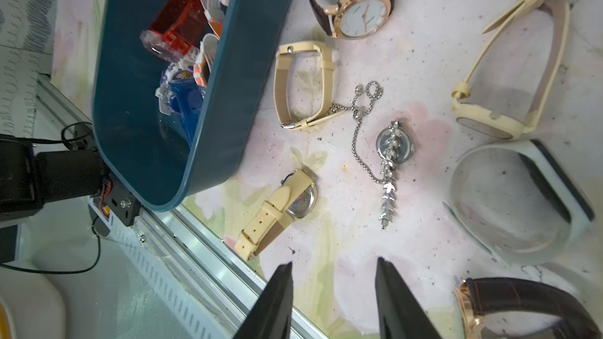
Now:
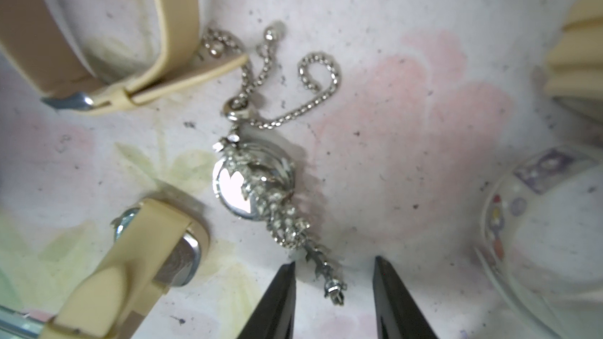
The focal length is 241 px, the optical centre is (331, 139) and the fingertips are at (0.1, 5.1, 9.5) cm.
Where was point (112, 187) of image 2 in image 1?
[283, 167]
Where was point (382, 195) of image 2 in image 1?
[398, 174]
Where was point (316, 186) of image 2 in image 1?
[368, 168]
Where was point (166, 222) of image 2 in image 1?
[304, 178]
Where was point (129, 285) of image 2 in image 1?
[289, 195]
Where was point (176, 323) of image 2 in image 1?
[290, 253]
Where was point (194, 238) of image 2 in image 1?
[312, 191]
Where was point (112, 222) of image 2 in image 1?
[280, 182]
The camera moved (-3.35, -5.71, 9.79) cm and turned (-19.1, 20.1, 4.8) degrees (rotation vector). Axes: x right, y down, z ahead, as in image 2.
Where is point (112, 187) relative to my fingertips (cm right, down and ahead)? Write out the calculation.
Match in image 1: (283, 167)
Lens distortion: small
Without the rotation = (283, 167) rotated by (19.1, -20.1, -4.8) degrees = (181, 92)
Parallax in y = 92 − 187 = -95 px
Pixels from centre = 92 − 139 = -47 px
Depth = (focal length × move down − pixels from centre × move ahead) / parallax = (241 × (-5.71) − (-47) × 9.79) / (-95) = (-1376.11 − (-460.13)) / (-95) = -915.98 / (-95) = 9.6 cm
Right of the camera = (x − centre x) × depth / focal length = (112 − 331) × 9.6 / 241 = -8.7 cm
Down from the camera = (y − centre y) × depth / focal length = (187 − 139) × 9.6 / 241 = 1.9 cm
From the fingertips = (right, down, depth) − fingertips = (-8.7, 1.9, 9.6) − (0.1, 5.1, 9.5) = (-8.8, -3.2, 0.1) cm
Between the fingers? no
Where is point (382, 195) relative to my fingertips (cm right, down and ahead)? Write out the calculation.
Match in image 1: (398, 174)
Lens distortion: small
Without the rotation = (398, 174) rotated by (19.1, -20.1, -4.8) degrees = (311, 90)
Parallax in y = 90 − 195 = -105 px
Pixels from centre = 90 − 139 = -49 px
Depth = (focal length × move down − pixels from centre × move ahead) / parallax = (241 × (-5.71) − (-49) × 9.79) / (-105) = (-1376.11 − (-479.71)) / (-105) = -896.4 / (-105) = 8.5 cm
Right of the camera = (x − centre x) × depth / focal length = (382 − 331) × 8.5 / 241 = 1.8 cm
Down from the camera = (y − centre y) × depth / focal length = (195 − 139) × 8.5 / 241 = 2.0 cm
From the fingertips = (right, down, depth) − fingertips = (1.8, 2.0, 8.5) − (0.1, 5.1, 9.5) = (1.7, -3.1, -1.0) cm
Between the fingers? no
